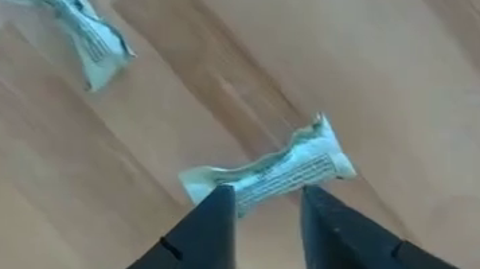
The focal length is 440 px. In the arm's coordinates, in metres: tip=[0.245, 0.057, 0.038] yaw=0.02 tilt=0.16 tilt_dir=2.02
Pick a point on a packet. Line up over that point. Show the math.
Packet: pixel (273, 170)
Spot straight below the gripper: (275, 163)
Error right in the picture ≈ 0.000 m
Error up in the picture ≈ -0.003 m
Picture right, in the arm's axes = (cos(yaw), sin(yaw)) = (cos(0.02), sin(0.02)) = (1.000, 0.020)
Picture up, in the arm's axes = (-sin(yaw), cos(yaw)) = (-0.020, 1.000)
Move = error right * picture right + error up * picture up = 0.000 * (1.000, 0.020) + (-0.003) * (-0.020, 1.000) = (0.000, -0.003) m
Goal = tip + move = (0.245, 0.057) + (0.000, -0.003) = (0.245, 0.054) m
Distance to move = sqrt(0.000^2 + (-0.003)^2) = 0.003 m
Already lined up (within 0.02 m)? 0.003 < 0.02, so yes
